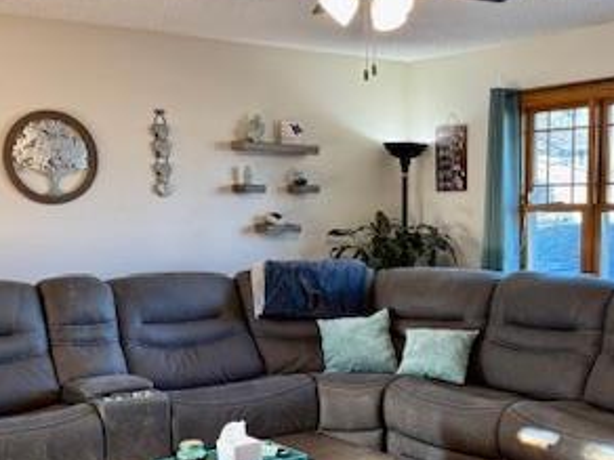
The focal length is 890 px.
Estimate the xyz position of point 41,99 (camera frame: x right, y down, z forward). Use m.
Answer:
(-1.44, -0.70, 5.17)

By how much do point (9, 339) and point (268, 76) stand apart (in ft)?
7.85

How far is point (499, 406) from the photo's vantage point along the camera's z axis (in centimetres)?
401

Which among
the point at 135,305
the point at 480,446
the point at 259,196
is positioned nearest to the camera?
the point at 480,446

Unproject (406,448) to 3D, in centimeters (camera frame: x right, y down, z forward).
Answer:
(50, 109, 436)

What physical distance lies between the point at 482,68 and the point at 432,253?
1280mm

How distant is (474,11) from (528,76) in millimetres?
974

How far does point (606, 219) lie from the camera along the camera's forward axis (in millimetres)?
5160

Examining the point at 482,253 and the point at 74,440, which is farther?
the point at 482,253

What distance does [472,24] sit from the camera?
16.5ft

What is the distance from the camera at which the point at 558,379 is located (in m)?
4.28

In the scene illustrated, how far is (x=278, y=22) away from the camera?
16.8ft

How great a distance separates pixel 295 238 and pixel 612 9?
253cm

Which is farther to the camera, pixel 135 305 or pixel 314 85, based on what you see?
pixel 314 85

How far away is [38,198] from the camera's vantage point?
16.9 ft

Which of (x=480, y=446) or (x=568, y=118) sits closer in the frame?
(x=480, y=446)

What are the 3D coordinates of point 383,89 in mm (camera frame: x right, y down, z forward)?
(558, -996, 6442)

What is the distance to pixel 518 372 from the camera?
4467 mm

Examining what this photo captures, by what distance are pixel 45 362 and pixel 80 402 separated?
0.41m

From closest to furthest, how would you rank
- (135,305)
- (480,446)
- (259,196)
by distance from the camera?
(480,446)
(135,305)
(259,196)

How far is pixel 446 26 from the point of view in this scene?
16.8 feet

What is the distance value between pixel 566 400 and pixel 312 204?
2.52 m

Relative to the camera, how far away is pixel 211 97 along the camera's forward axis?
5706 mm
